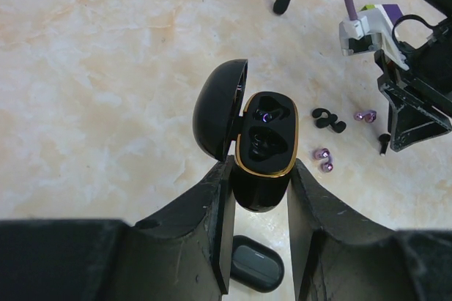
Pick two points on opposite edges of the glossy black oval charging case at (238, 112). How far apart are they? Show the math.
Real span ~ 4.9 cm
Opposite edges: (212, 73), (287, 185)
Apparent span = sqrt((287 - 212)**2 + (185 - 73)**2) = 135 px
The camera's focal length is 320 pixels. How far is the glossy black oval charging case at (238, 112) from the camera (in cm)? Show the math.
Depth = focal length * real span / apparent span = 320 * 4.9 / 135 = 11.6 cm
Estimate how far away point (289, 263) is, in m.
0.327
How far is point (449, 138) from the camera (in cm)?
50.5
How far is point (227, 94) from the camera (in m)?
0.110
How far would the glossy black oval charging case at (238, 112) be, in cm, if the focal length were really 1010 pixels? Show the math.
Depth = focal length * real span / apparent span = 1010 * 4.9 / 135 = 36.7 cm
